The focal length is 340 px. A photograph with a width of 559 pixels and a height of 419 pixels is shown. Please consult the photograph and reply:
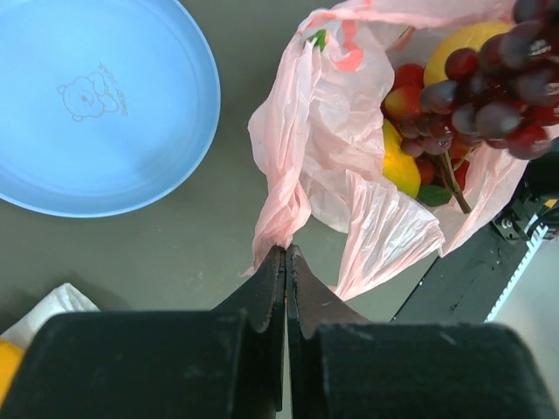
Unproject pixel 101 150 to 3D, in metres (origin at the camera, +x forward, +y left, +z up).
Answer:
(0.276, 0.148, 0.048)

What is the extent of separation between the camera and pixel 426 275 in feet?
1.342

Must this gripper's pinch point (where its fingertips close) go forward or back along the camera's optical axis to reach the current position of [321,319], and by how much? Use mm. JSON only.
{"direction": "back", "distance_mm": 73}

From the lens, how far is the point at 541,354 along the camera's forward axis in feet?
1.600

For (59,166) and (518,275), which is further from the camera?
(518,275)

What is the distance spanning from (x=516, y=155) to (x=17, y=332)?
0.347 metres

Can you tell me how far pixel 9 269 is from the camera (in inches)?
10.13

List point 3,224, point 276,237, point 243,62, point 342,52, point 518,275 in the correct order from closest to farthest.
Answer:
point 276,237
point 342,52
point 3,224
point 243,62
point 518,275

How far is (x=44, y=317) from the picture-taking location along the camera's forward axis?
9.65 inches

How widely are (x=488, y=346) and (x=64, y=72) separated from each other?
0.326 meters

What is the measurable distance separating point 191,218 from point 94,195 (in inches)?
3.14

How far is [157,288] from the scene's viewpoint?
0.297 meters

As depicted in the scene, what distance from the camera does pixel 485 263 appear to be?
441mm

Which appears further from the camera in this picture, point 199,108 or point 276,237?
point 199,108

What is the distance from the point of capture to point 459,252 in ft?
1.402

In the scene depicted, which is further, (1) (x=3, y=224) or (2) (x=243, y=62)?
(2) (x=243, y=62)

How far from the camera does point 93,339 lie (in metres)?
0.033

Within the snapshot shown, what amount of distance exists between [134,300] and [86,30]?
0.224 meters

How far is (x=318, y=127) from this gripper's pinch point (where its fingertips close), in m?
0.078

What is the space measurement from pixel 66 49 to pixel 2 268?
6.94 inches

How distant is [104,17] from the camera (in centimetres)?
27.2

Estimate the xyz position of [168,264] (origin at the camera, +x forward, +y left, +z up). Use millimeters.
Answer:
(300, 102, -48)

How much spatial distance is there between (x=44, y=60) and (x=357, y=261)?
279 millimetres

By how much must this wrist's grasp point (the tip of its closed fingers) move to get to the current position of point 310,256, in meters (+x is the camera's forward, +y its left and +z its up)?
(0.203, -0.026, -0.028)

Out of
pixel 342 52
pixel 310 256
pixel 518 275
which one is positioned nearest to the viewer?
pixel 342 52

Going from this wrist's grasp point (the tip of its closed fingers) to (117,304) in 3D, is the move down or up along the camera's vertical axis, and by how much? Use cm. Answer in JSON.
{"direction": "down", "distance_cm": 6.0}

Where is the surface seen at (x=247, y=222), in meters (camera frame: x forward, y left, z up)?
(0.326, 0.035, -0.012)
